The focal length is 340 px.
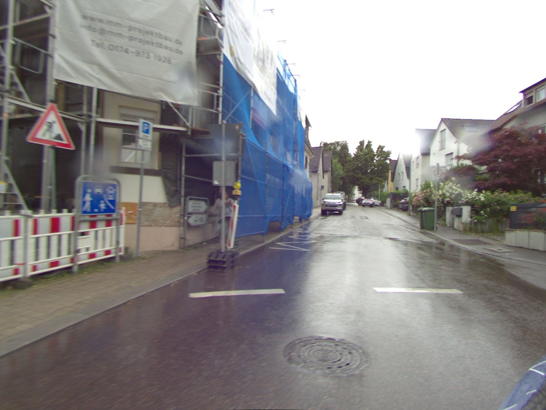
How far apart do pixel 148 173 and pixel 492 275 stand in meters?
15.2

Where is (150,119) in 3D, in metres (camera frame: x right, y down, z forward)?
(-3.21, -2.15, 8.81)

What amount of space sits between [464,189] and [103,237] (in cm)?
1723

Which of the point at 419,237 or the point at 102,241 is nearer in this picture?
the point at 102,241

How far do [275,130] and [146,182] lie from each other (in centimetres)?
702

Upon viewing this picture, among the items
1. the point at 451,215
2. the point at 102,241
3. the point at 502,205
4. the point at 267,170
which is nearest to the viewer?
the point at 102,241

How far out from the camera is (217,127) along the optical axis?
712 cm

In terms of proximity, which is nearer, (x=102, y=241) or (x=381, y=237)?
(x=102, y=241)

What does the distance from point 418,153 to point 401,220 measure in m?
27.8

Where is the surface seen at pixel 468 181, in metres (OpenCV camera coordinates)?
(10.91, -1.28, 19.04)

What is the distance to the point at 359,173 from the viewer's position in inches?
2489

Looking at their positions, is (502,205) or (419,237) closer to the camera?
(419,237)

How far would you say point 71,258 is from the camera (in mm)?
5855

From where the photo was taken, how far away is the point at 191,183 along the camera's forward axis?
9.63 meters

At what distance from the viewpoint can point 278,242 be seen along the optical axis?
10.9 meters

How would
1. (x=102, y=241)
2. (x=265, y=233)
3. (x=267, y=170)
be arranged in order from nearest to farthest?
(x=102, y=241) → (x=267, y=170) → (x=265, y=233)

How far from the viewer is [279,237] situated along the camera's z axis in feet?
40.2

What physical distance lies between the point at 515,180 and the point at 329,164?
46.3 metres

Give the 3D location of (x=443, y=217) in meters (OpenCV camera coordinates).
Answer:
(9.41, 0.63, 18.83)

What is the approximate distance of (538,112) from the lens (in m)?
23.3

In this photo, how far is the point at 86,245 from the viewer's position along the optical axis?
7734 mm

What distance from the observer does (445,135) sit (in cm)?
3829

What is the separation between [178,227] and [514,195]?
1462 cm
